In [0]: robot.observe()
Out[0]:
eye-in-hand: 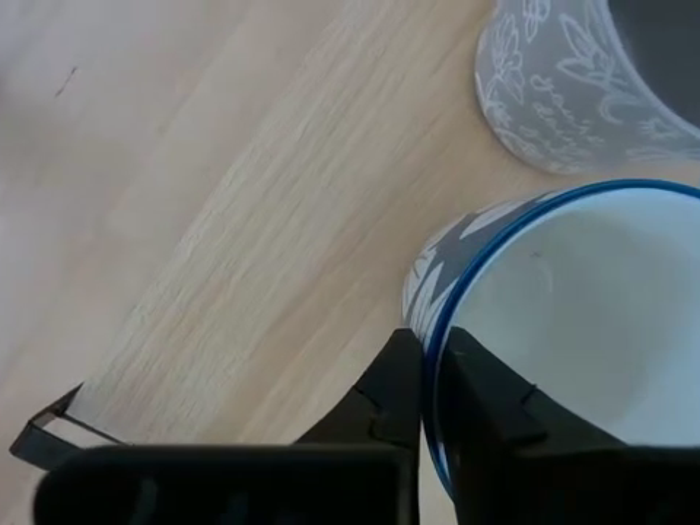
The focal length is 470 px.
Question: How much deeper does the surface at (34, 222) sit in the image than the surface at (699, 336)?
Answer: 0.197 m more distance.

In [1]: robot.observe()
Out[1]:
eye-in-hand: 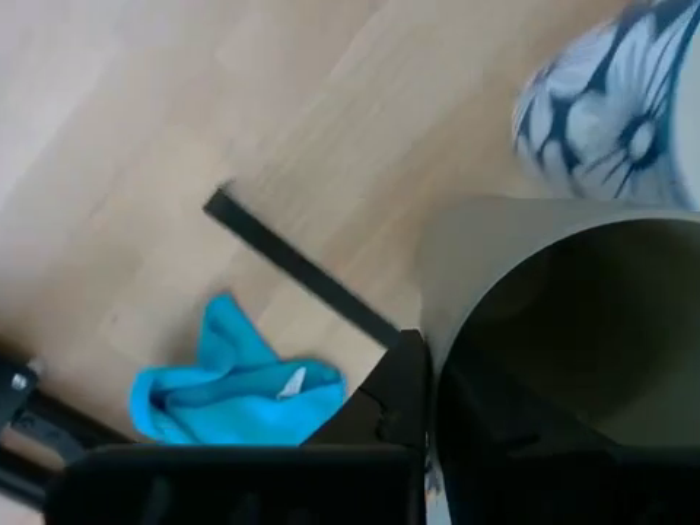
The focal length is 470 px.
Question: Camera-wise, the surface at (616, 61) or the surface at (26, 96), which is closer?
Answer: The surface at (616, 61), I think.

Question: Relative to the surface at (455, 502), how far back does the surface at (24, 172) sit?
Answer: Depth difference is 0.258 m.

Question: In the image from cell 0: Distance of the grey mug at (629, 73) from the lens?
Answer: I'd say 0.125 m.

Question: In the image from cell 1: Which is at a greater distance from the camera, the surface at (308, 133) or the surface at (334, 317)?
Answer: the surface at (334, 317)

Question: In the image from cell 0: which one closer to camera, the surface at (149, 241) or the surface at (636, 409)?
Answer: Pretty sure it's the surface at (636, 409).

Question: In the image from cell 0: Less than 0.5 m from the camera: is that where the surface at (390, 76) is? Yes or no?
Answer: yes

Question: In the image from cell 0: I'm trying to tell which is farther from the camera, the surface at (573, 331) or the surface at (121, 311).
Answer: The surface at (121, 311) is deeper.

